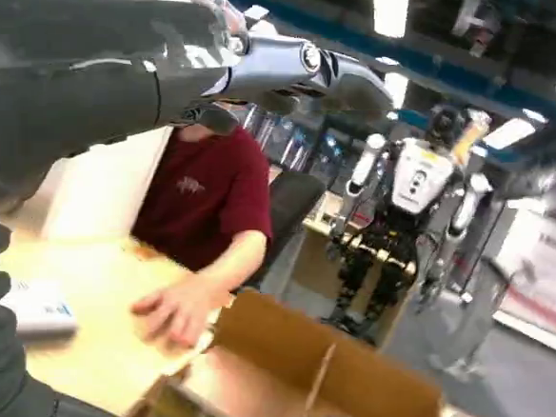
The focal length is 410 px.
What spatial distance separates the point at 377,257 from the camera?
1.88 metres

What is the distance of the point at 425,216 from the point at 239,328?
1.69 meters

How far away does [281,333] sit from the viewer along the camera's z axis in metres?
0.35

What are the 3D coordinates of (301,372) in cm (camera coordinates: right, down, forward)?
(2.0, 13.9, 34.6)

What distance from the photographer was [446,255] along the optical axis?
186.3cm

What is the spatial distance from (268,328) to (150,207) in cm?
62.8

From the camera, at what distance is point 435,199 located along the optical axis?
1.85 metres

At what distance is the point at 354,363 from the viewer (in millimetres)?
333

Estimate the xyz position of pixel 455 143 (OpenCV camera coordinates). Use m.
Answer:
(0.840, -0.308, 1.899)

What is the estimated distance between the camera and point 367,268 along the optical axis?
189.9cm

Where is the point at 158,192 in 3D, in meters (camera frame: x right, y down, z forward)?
(-0.262, -0.034, 0.903)

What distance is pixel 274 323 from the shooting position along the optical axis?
0.35 metres

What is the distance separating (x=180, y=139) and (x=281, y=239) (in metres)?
0.32

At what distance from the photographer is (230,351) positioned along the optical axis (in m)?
0.36

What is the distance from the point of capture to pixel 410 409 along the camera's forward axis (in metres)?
0.33
